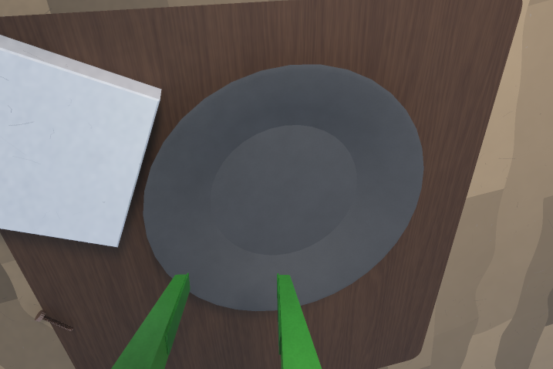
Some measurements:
> What is the two-direction offset between the gripper axis and the box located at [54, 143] in millimetres?
Adjust 84mm left and 61mm up.
